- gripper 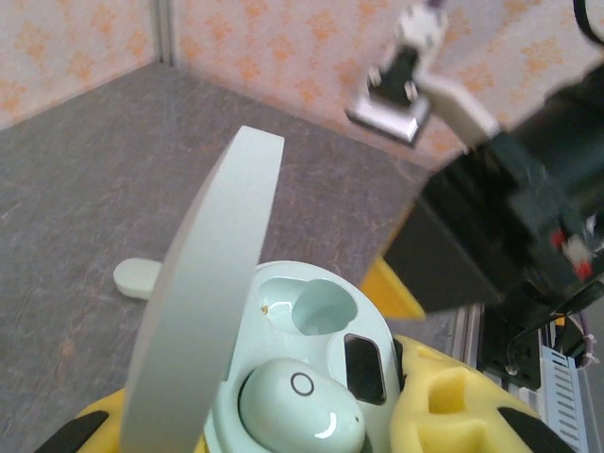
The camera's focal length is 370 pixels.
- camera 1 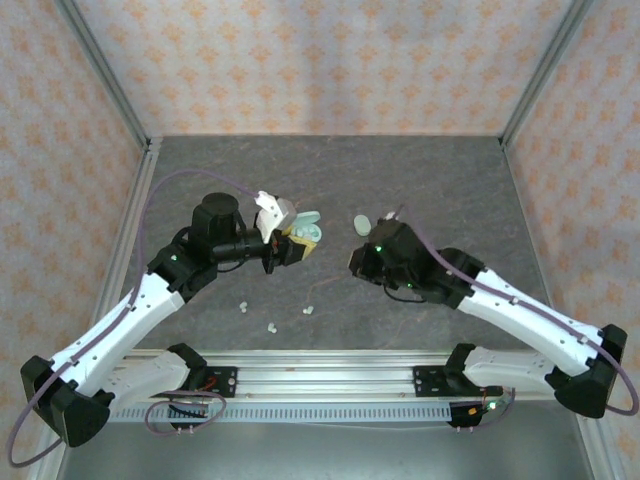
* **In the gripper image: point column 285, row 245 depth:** 502 mm.
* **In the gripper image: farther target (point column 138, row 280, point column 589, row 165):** Point column 138, row 280.
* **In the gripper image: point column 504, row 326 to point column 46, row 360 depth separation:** 109 mm.
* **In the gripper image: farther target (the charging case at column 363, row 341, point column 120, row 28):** Point column 120, row 28.
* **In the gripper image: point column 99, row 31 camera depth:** 664 mm.
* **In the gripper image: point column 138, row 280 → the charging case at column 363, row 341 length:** 367 mm.
